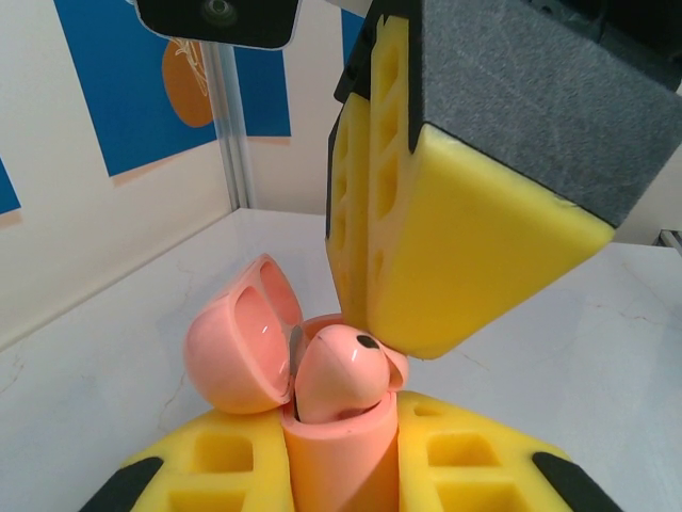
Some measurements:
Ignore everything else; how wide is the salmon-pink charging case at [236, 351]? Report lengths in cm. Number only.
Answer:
2.1
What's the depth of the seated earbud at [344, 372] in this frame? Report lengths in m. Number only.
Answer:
0.070
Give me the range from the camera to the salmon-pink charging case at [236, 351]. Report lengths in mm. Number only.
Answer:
72
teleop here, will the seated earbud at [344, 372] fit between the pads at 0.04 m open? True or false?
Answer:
True
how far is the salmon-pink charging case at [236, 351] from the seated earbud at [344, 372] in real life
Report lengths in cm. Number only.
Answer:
1.9
